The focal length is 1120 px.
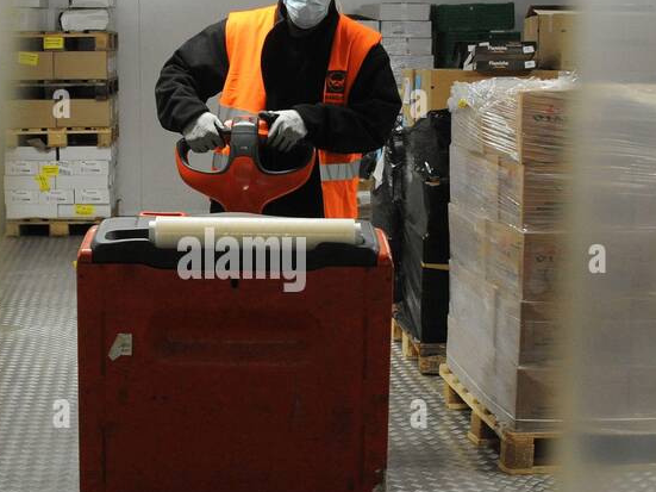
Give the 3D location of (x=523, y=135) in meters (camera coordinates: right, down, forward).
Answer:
(0.64, -0.36, 3.81)

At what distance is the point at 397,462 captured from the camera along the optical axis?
4.19 metres

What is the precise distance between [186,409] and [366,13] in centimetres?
877

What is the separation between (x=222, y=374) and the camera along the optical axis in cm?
253

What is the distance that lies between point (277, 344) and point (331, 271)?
22 centimetres

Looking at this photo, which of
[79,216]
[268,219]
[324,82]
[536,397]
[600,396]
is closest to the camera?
[600,396]

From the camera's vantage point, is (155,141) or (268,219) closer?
(268,219)

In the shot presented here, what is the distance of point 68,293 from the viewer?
23.0 feet

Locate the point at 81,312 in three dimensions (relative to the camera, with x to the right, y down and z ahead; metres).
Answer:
(-0.56, 0.15, 2.49)

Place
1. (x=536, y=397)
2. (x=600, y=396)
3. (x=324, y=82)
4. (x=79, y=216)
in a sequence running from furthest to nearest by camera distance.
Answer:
(x=79, y=216)
(x=536, y=397)
(x=324, y=82)
(x=600, y=396)

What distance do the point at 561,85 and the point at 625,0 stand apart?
7.36 ft

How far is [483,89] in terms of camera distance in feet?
14.3

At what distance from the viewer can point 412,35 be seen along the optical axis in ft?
34.9

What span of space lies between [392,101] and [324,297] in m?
0.95

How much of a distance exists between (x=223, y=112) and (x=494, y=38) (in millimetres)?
2628

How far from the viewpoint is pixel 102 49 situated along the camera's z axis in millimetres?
9229

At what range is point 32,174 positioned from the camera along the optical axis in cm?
921

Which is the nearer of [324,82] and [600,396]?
[600,396]

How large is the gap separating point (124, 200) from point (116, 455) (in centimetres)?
798

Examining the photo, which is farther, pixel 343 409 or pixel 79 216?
pixel 79 216

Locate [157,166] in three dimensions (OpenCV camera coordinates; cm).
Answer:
(-163, -76, 1063)

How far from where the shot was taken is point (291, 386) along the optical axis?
2539 mm

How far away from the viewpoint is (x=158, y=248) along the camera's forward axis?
2.46 meters
